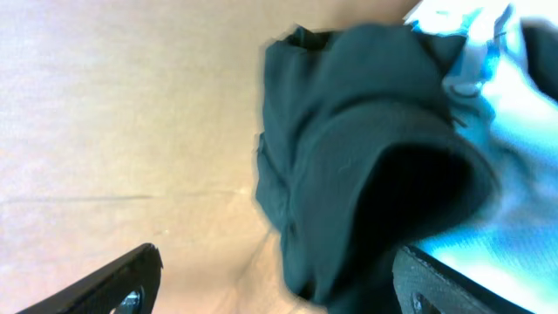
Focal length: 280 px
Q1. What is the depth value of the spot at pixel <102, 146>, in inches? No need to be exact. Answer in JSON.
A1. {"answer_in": 12}

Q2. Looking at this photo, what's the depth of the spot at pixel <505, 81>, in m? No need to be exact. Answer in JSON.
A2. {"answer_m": 0.12}

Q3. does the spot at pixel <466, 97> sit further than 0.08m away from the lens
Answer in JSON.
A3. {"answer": true}

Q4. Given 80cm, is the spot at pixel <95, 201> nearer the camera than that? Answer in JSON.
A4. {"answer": true}

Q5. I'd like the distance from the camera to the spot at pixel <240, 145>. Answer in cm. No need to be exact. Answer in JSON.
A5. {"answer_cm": 39}

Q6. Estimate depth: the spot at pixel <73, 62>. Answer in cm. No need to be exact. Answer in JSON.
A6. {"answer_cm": 25}

